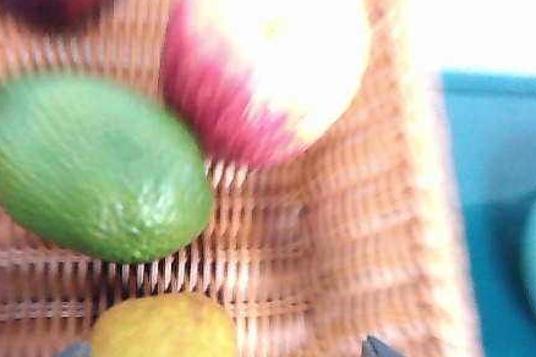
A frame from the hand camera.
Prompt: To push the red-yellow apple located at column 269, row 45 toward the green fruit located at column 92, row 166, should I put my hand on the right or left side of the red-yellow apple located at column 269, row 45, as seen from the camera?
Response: right

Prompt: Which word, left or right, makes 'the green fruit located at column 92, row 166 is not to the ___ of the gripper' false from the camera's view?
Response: left

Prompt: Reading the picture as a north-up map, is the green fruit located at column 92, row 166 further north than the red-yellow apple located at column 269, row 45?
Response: no

